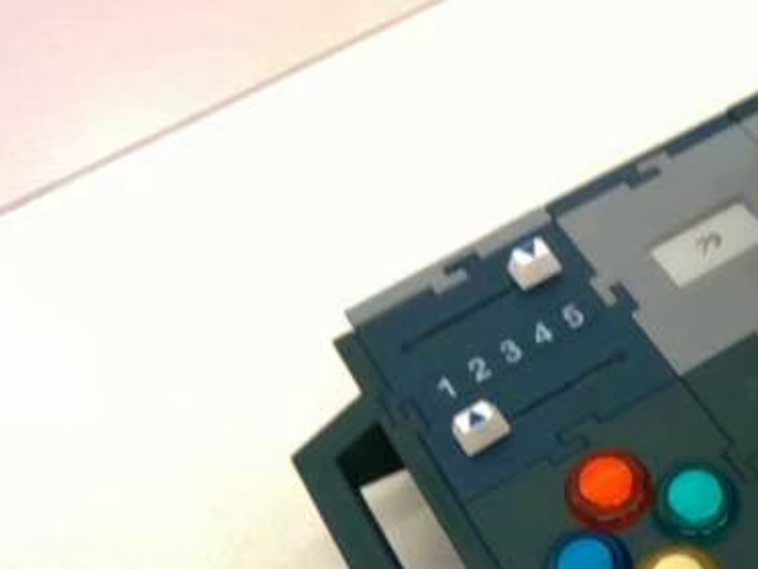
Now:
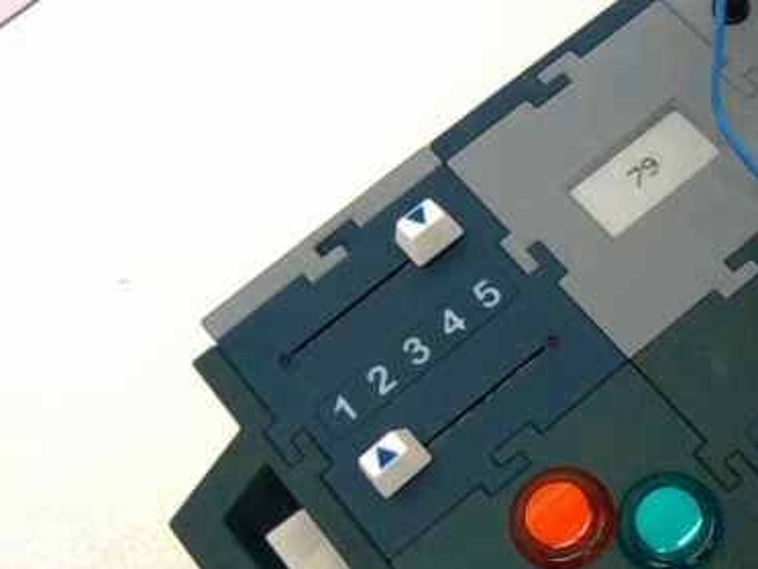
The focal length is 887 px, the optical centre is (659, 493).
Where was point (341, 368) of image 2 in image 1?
[449, 357]
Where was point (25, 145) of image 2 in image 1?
[216, 193]
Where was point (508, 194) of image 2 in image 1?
[600, 247]
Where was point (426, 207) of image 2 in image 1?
[536, 244]
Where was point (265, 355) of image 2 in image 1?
[391, 342]
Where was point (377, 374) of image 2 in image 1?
[477, 364]
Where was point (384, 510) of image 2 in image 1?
[465, 466]
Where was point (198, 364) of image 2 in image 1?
[337, 343]
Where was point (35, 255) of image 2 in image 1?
[206, 274]
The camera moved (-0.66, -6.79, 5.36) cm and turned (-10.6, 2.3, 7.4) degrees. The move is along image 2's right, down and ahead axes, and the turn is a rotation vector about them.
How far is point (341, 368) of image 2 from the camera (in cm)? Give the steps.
Match in image 1: (449, 357)
Lens distortion: small
Without the rotation = (449, 357) rotated by (10.6, -2.3, -7.4) degrees = (373, 213)
Shift in y = 213 − 368 = -155 px
Pixels from centre = 213 − 493 = -280 px
Depth = (focal length × move down − pixels from centre × move ahead) ÷ shift = (887 × (-6.79) − (-280) × 5.36) ÷ (-155) = (-6022.73 − (-1500.8)) ÷ (-155) = -4521.93 ÷ (-155) = 29.2 cm
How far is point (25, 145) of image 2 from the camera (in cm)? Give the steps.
Match in image 1: (216, 193)
Lens distortion: too large to triangulate
Depth ≈ 42.0 cm
